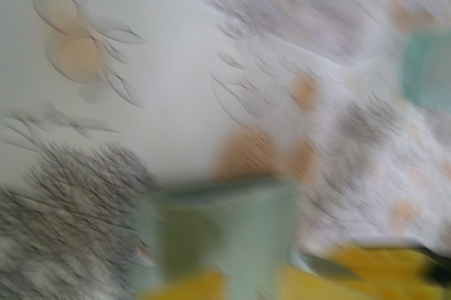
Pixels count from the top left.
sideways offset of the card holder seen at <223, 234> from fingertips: 0.4 inches to the left
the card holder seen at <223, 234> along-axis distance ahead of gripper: 0.5 inches
